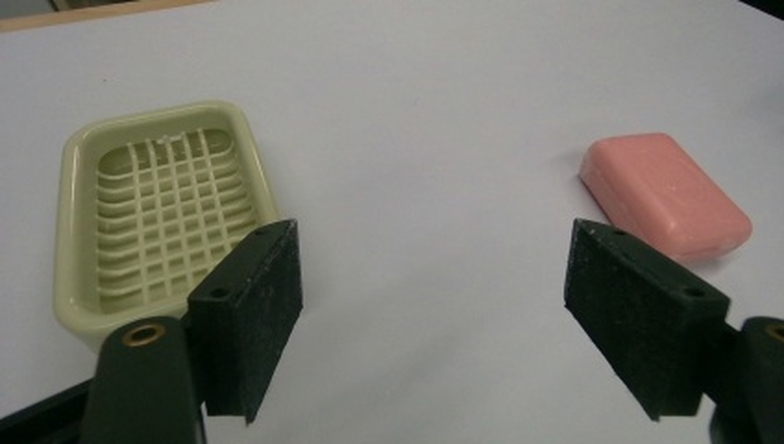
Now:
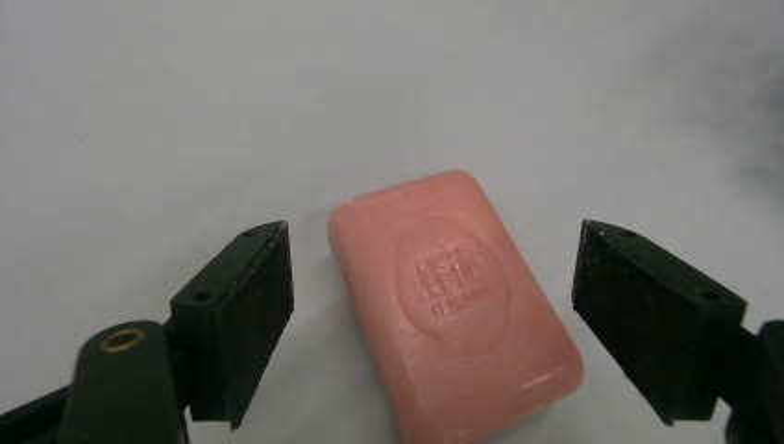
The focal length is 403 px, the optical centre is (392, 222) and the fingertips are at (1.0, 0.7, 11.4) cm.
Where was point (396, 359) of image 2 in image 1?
[648, 208]
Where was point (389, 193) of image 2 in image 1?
[626, 137]
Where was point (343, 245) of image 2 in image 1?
[604, 157]
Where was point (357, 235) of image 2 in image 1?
[614, 152]
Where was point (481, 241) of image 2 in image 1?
[683, 164]
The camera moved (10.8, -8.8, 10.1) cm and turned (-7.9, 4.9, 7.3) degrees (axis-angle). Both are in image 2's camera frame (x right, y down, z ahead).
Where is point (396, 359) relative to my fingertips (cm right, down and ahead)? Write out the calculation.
Match in image 1: (648, 208)
Lens distortion: small
Without the rotation = (648, 208) rotated by (7.9, -4.9, -7.3) degrees = (599, 124)
Disparity in y = 124 - 359 = -235 px
Pixels from centre = 124 - 222 = -98 px
Depth = (focal length * move down - pixels from centre * move ahead) / disparity = (403 * (-8.8) - (-98) * 10.1) / (-235) = (-3546.4 - (-989.8)) / (-235) = -2556.6 / (-235) = 10.9 cm
Right of the camera = (x - centre x) * depth / focal length = (396 - 392) * 10.9 / 403 = 0.1 cm
Down from the camera = (y - centre y) * depth / focal length = (359 - 222) * 10.9 / 403 = 3.7 cm
From the fingertips = (right, down, depth) - fingertips = (0.1, 3.7, 10.9) - (1.0, 0.7, 11.4) = (-0.9, 3.0, -0.5) cm
Between the fingers? no
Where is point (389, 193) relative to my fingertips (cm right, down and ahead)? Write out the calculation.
Match in image 1: (626, 137)
Lens distortion: small
Without the rotation = (626, 137) rotated by (7.9, -4.9, -7.3) degrees = (575, 55)
Disparity in x = 575 - 389 = 186 px
Pixels from centre = 575 - 392 = 183 px
Depth = (focal length * move right - pixels from centre * move ahead) / disparity = (403 * 10.8 - 183 * 10.1) / 186 = (4352.4 - 1848.3) / 186 = 2504.1 / 186 = 13.5 cm
Right of the camera = (x - centre x) * depth / focal length = (389 - 392) * 13.5 / 403 = -0.1 cm
Down from the camera = (y - centre y) * depth / focal length = (193 - 222) * 13.5 / 403 = -1.0 cm
From the fingertips = (right, down, depth) - fingertips = (-0.1, -1.0, 13.5) - (1.0, 0.7, 11.4) = (-1.1, -1.7, 2.1) cm
Between the fingers? no
